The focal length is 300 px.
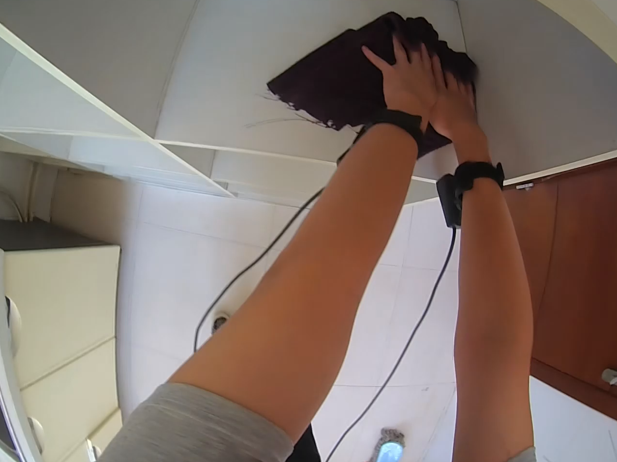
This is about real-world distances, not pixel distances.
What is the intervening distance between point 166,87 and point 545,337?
133.3 cm

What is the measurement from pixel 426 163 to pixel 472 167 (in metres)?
0.10

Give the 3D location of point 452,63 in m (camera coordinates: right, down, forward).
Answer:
(0.237, -0.258, 0.379)

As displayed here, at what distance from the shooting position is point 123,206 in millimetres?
1051

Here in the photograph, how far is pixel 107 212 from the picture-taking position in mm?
1044

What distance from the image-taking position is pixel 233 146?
14.66 inches

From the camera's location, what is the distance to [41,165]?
0.88 metres

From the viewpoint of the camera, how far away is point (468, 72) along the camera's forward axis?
38.4 cm

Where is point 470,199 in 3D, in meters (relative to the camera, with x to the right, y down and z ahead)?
(0.181, -0.031, 0.296)

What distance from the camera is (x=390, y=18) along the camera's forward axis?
1.196ft

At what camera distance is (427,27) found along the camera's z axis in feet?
1.22

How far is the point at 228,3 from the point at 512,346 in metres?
0.57

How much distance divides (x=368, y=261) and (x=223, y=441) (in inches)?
5.38

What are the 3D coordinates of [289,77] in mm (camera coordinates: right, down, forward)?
(-24, -209, 370)

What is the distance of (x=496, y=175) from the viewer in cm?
29.1

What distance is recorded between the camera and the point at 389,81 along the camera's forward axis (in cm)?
34.4
